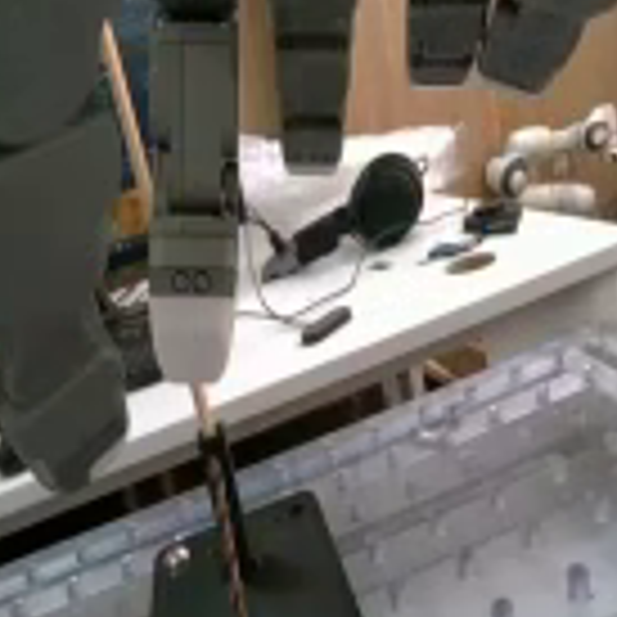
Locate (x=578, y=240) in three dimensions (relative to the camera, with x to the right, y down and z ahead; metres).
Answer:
(0.296, -0.056, 0.693)

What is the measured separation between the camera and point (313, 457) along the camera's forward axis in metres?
0.304

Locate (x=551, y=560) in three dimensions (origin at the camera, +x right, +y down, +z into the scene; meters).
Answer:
(0.077, 0.061, 0.201)

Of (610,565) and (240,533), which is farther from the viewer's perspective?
(240,533)

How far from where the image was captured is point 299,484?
286mm

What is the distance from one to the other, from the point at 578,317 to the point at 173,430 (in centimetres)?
42.4

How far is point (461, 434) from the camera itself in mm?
283

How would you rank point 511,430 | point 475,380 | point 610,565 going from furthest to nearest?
point 475,380 > point 511,430 > point 610,565

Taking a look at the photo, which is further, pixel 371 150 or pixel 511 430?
pixel 371 150

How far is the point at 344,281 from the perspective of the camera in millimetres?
825

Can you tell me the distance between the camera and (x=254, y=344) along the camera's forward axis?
70.9 centimetres

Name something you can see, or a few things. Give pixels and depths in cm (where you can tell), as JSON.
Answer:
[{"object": "clear container", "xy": [493, 394]}, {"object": "white worktop", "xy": [416, 303], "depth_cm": 66.6}]

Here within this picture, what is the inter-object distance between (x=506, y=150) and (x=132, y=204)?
74.43 inches

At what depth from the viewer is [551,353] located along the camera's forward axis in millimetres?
324

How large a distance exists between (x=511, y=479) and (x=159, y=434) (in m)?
0.403

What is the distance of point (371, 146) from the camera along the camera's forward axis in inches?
41.15

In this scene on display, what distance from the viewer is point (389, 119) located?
98.94 inches
